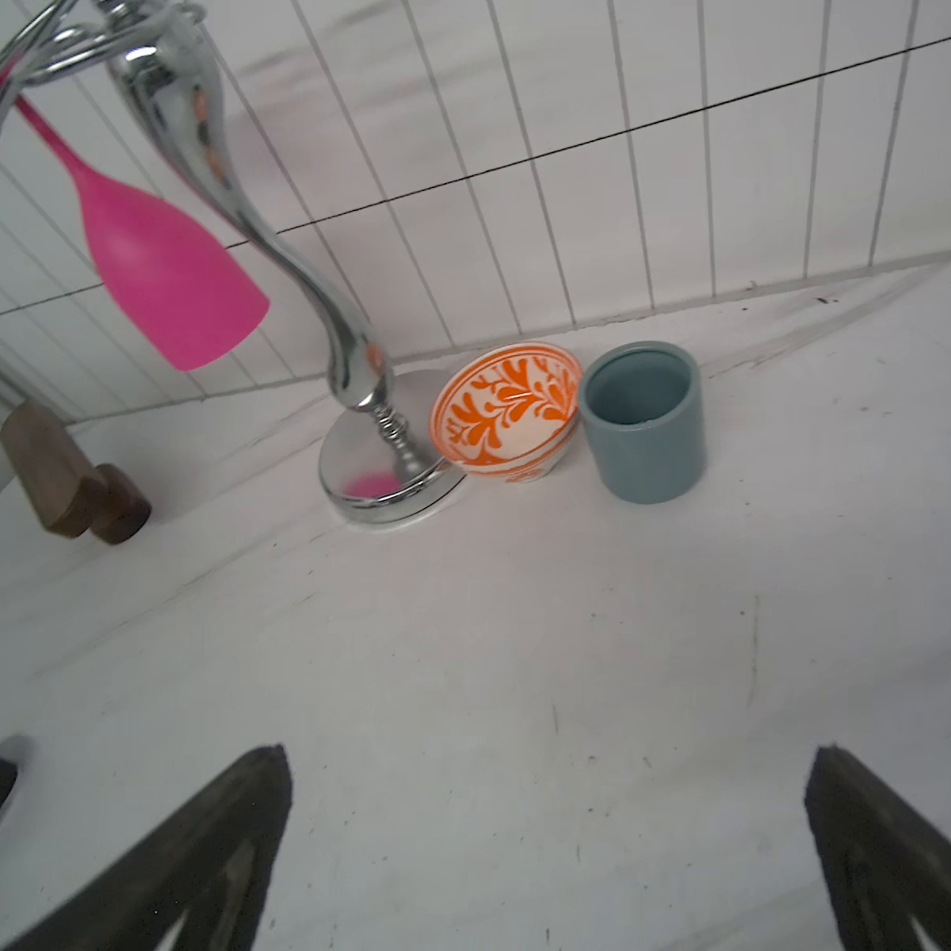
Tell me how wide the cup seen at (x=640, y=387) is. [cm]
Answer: roughly 6.9 centimetres
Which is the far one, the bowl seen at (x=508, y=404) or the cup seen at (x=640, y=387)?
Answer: the bowl
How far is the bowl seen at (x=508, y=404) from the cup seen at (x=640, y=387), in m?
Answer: roughly 0.116 metres
